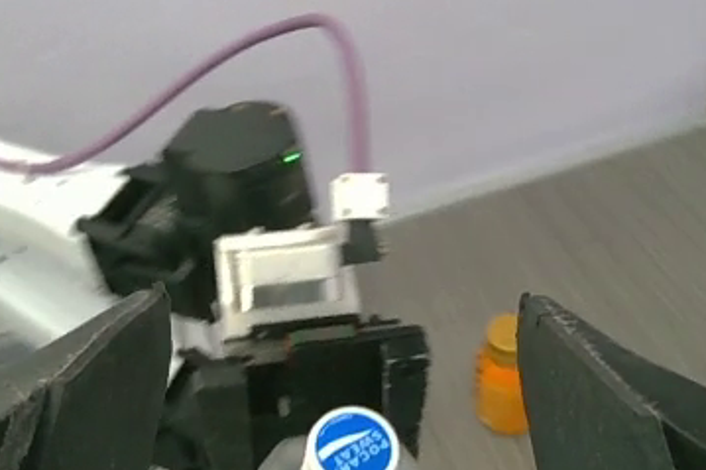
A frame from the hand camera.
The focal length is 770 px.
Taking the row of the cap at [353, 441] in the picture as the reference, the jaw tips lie above it.
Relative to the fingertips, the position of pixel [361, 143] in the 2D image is higher.
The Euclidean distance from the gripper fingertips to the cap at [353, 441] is 10 cm.
